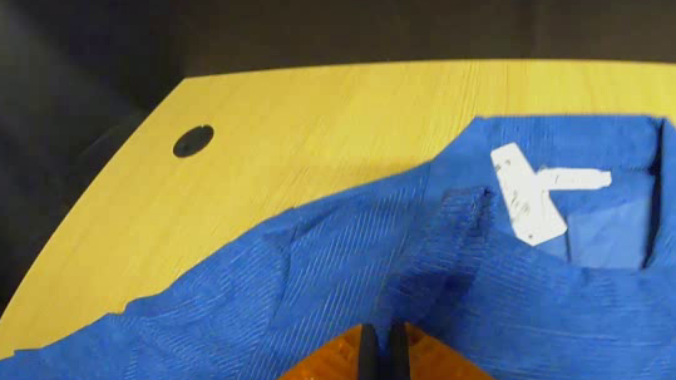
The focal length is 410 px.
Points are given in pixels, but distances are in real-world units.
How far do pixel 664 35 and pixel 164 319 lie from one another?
50.4 cm

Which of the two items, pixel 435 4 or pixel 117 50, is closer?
pixel 435 4

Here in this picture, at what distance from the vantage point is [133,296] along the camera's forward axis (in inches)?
11.59

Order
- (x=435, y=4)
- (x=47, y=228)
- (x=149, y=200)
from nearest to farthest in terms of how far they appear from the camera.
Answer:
(x=435, y=4) < (x=149, y=200) < (x=47, y=228)

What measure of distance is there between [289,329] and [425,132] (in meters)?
0.206

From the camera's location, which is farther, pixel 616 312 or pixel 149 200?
pixel 149 200

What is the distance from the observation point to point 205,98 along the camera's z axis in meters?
0.486

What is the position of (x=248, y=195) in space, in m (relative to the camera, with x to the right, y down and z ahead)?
(-0.076, 0.006, 0.338)

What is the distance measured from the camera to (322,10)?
0.365 metres

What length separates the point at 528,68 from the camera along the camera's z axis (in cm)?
33.9

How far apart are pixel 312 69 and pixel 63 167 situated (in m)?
0.517

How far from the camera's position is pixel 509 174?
0.260 meters

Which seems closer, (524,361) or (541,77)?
(524,361)

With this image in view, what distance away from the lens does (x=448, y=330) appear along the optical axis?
0.185 m

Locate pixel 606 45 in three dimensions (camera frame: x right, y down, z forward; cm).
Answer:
(25.3, -15.1, 29.4)

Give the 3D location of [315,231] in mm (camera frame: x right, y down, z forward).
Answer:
(-15, 32, 269)

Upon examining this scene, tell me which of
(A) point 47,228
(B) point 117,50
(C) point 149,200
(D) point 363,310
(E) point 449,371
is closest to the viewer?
(E) point 449,371

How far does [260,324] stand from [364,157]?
170mm

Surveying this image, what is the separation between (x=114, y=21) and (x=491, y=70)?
487 mm

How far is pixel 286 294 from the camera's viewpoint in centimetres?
24.6

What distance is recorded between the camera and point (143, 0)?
399mm

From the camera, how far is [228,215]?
327 millimetres

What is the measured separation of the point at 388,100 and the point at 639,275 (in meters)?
0.274
